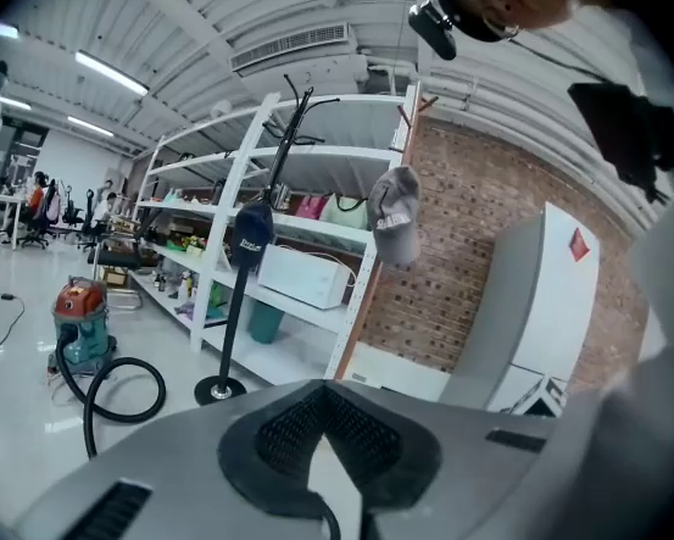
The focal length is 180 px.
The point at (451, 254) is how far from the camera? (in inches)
53.9 inches or so.
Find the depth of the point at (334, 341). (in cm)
150.1 centimeters from the camera.
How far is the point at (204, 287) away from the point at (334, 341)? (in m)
It's about 1.115 meters.
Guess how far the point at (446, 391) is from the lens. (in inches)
Its depth is about 45.6 inches.
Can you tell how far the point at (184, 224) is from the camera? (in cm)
Approximately 192.8 centimeters.
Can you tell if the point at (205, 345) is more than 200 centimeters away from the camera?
Nope
